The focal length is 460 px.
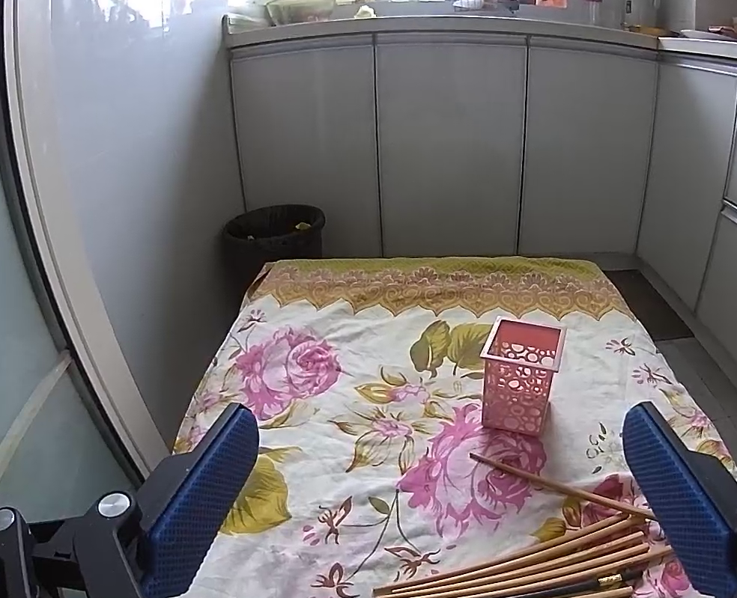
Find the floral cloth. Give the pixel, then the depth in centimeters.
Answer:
(309,468), 45.3 centimeters

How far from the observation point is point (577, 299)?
673 mm

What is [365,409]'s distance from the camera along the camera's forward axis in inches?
20.60

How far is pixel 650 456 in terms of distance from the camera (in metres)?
0.091

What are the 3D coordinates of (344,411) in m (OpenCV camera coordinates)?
(-0.029, 0.129, 0.524)

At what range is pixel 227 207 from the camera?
1.177m

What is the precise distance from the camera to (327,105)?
114.0 cm

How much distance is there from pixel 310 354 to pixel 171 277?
435 millimetres

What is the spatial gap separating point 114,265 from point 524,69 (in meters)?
1.050

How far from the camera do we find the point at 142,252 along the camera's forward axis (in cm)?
77.0

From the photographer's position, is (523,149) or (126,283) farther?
(523,149)

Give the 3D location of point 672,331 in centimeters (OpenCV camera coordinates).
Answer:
(82.3, 9.6, 106.2)

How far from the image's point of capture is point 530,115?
110.9cm

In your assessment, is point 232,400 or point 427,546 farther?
point 232,400

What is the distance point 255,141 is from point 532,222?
2.711ft

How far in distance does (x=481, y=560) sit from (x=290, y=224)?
104.0 centimetres

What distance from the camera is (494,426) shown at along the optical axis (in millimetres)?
475

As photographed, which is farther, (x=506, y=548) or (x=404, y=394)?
(x=404, y=394)
